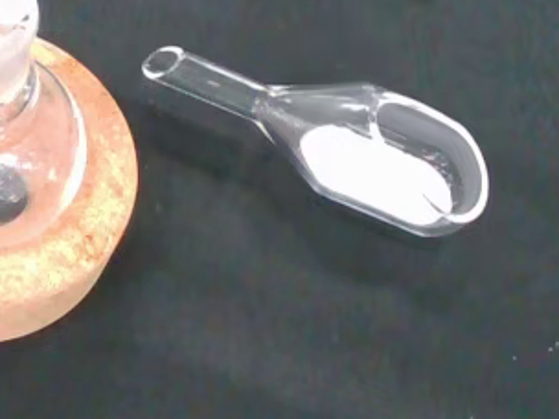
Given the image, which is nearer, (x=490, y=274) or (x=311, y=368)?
(x=311, y=368)

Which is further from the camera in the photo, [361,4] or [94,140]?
[361,4]

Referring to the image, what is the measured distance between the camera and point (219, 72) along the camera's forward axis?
323mm

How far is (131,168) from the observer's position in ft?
0.930

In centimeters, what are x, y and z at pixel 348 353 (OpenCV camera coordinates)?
(1.9, 4.0, 31.5)

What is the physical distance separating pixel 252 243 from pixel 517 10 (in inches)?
5.49

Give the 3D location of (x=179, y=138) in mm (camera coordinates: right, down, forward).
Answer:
(-29, -21, 325)

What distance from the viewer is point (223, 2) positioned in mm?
353

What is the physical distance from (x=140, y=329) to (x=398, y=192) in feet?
0.292

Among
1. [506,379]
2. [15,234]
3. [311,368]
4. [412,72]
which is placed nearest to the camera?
[15,234]

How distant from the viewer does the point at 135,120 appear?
1.059ft

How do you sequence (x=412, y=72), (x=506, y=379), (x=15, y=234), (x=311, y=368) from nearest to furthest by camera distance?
1. (x=15, y=234)
2. (x=311, y=368)
3. (x=506, y=379)
4. (x=412, y=72)

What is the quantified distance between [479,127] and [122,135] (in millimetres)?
131

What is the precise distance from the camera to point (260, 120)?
32.6 centimetres

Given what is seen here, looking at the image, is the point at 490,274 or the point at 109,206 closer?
the point at 109,206

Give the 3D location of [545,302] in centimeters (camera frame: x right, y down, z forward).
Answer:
(7.9, 2.8, 34.7)

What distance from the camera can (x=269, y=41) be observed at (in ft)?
1.156

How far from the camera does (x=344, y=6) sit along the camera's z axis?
37.0cm

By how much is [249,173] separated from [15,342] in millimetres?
88

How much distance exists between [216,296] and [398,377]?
56mm

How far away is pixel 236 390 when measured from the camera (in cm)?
29.8

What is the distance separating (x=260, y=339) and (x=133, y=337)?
0.036 m

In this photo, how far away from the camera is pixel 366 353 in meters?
0.317
